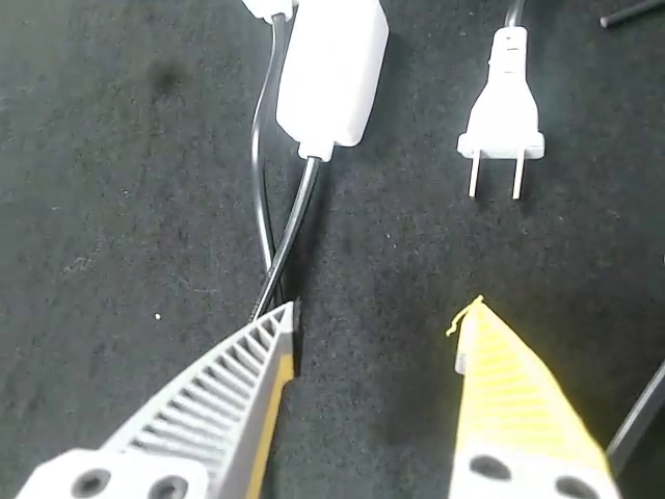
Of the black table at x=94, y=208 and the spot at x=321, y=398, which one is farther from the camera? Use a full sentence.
As for the spot at x=321, y=398 and the black table at x=94, y=208, the farther away is the black table at x=94, y=208.
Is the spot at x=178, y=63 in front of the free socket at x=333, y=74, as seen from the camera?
No.
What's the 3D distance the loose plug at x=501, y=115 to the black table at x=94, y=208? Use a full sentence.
The distance of the loose plug at x=501, y=115 from the black table at x=94, y=208 is about 0.170 m.
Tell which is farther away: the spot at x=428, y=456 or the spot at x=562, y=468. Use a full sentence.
Seen from the camera, of the spot at x=428, y=456 and the spot at x=562, y=468 the further one is the spot at x=428, y=456.
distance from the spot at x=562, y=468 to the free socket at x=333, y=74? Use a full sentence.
The distance of the spot at x=562, y=468 from the free socket at x=333, y=74 is about 0.133 m.
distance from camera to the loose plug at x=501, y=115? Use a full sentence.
From the look of it, the loose plug at x=501, y=115 is 0.145 m from the camera.
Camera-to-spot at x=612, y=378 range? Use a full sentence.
Relative to the camera, the spot at x=612, y=378 sits at a depth of 0.129 m.
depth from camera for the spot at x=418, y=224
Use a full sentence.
The spot at x=418, y=224 is at a depth of 0.157 m.
